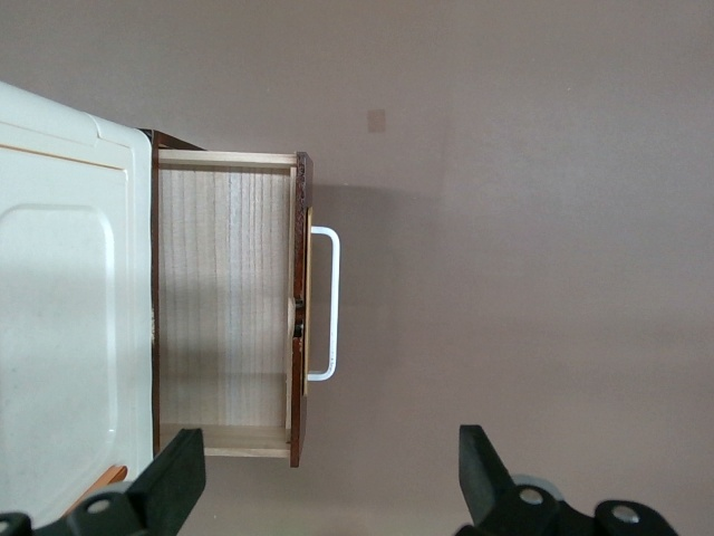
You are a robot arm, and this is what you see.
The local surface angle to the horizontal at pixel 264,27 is 0°.
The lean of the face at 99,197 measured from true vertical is 2°.
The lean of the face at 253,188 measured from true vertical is 89°.
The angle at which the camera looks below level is 82°.
